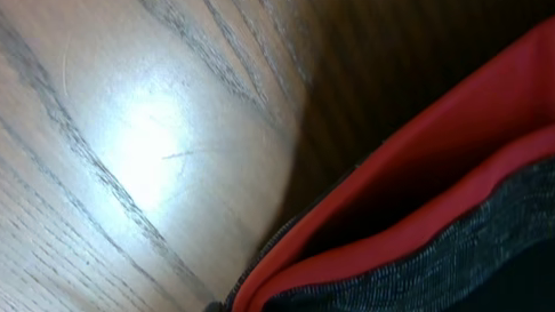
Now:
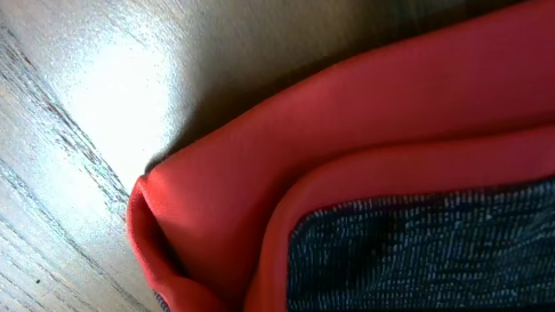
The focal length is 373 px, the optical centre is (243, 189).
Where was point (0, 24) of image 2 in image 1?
[72, 126]
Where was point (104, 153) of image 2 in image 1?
[124, 185]
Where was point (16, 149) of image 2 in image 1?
[78, 185]
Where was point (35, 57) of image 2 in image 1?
[88, 140]
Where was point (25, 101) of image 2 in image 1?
[83, 160]
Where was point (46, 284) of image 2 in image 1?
[92, 264]
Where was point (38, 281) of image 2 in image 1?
[88, 263]
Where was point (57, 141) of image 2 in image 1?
[99, 180]
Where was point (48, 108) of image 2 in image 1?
[94, 163]
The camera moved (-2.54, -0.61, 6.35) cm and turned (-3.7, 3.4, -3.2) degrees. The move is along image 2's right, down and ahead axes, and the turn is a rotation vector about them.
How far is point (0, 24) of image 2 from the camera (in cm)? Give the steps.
Same point in image 1: (72, 126)
Lens distortion: small
With the camera's turn undone = (72, 126) rotated by (3.7, -3.4, 3.2) degrees = (46, 88)
Shift in y = 88 - 24 = 64 px
Pixels from centre = 88 - 189 = -101 px
Depth = (focal length * move down - pixels from centre * move ahead) / shift = (373 * (-0.61) - (-101) * 6.35) / 64 = (-227.53 - (-641.35)) / 64 = 413.82 / 64 = 6.5 cm
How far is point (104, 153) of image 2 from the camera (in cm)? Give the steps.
Same point in image 1: (124, 185)
Lens distortion: small
With the camera's turn undone = (124, 185) rotated by (3.7, -3.4, 3.2) degrees = (100, 153)
Shift in x = 100 - 104 = -4 px, too small to triangulate
Depth ≈ 7.6 cm
